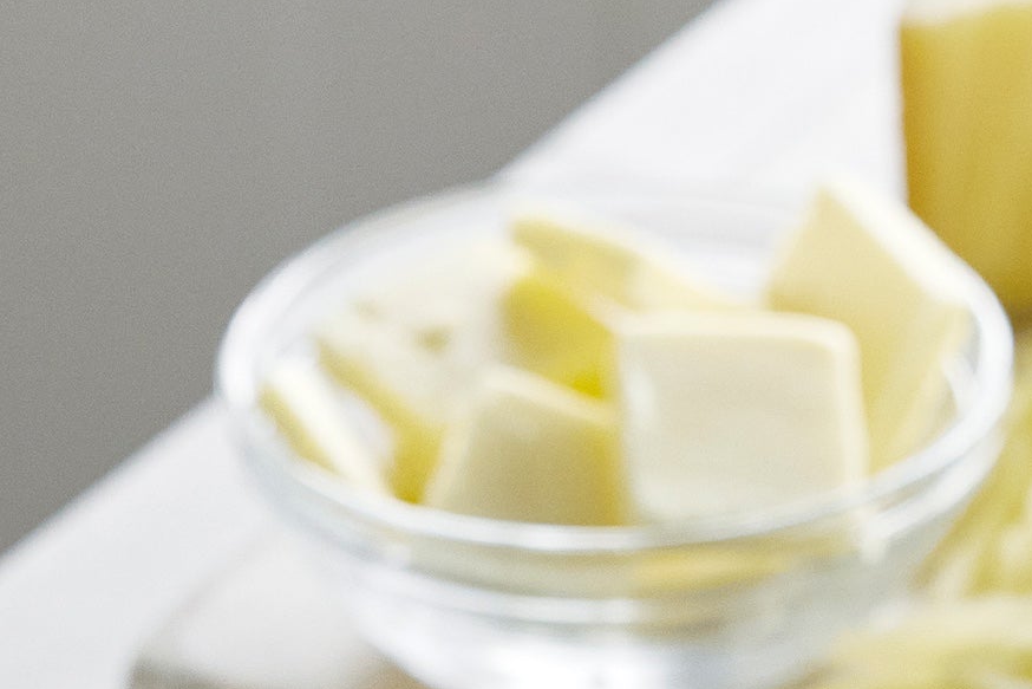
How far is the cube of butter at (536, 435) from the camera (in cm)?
131.0
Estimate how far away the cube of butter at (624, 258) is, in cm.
133.7
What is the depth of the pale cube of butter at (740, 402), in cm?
130.4
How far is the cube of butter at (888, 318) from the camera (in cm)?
133.3
